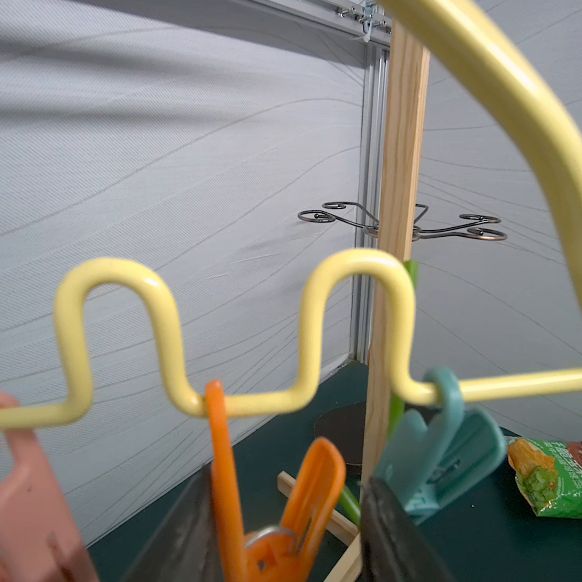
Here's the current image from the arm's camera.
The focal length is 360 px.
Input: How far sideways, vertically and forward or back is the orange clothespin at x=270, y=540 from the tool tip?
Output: Left: 6 mm, down: 13 mm, back: 3 mm.
